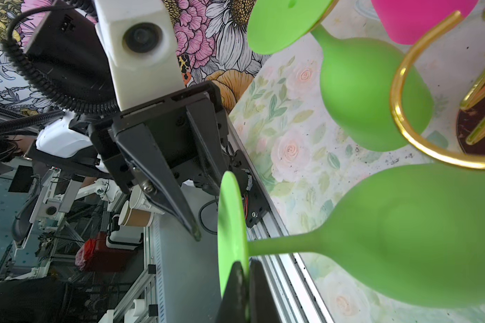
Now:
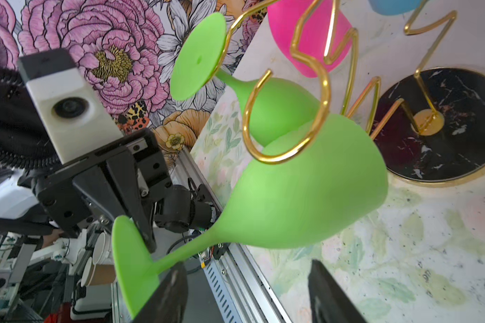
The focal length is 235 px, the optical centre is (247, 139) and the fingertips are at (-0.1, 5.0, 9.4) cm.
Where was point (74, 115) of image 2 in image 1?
[144, 50]
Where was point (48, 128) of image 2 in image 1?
[114, 62]
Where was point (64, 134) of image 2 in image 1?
[131, 73]
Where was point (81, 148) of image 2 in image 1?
[145, 94]
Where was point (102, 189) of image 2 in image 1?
[149, 150]
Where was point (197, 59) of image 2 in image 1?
[289, 2]
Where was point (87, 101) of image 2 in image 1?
[162, 31]
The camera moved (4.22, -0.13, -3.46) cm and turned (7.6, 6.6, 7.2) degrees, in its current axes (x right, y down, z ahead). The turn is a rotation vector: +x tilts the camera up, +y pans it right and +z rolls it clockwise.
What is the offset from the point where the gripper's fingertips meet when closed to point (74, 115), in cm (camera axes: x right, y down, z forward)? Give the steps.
In image 1: (144, 50)
Lens distortion: small
Without the rotation = (144, 50) rotated by (-7.6, -6.6, -7.2) degrees = (106, 95)
Parallax in x = 106 - 74 = 32 px
Pixels from centre = 106 - 247 = -141 px
Depth = (focal length * move right - pixels from centre * move ahead) / parallax = (235 * 4.22 - (-141) * (-3.46)) / 32 = (991.7 - 487.86) / 32 = 503.84 / 32 = 15.7 cm
Right of the camera = (x - centre x) * depth / focal length = (74 - 247) * 15.7 / 235 = -11.6 cm
Down from the camera = (y - centre y) * depth / focal length = (115 - 139) * 15.7 / 235 = -1.6 cm
Offset = (right, down, depth) - fingertips = (-11.6, -1.6, 15.7) - (-0.1, 5.0, 9.4) = (-11.5, -6.6, 6.3) cm
Would the fingertips close on that exact spot? no
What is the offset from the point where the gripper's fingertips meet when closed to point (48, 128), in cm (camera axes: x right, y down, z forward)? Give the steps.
In image 1: (114, 62)
Lens distortion: small
Without the rotation = (114, 62) rotated by (-7.6, -6.6, -7.2) degrees = (73, 110)
Parallax in x = 73 - 48 = 25 px
Pixels from centre = 73 - 247 = -174 px
Depth = (focal length * move right - pixels from centre * move ahead) / parallax = (235 * 4.22 - (-174) * (-3.46)) / 25 = (991.7 - 602.04) / 25 = 389.66 / 25 = 15.6 cm
Right of the camera = (x - centre x) * depth / focal length = (48 - 247) * 15.6 / 235 = -13.2 cm
Down from the camera = (y - centre y) * depth / focal length = (128 - 139) * 15.6 / 235 = -0.7 cm
Offset = (right, down, depth) - fingertips = (-13.2, -0.7, 15.6) - (-0.1, 5.0, 9.4) = (-13.1, -5.7, 6.2) cm
Would the fingertips close on that exact spot? no
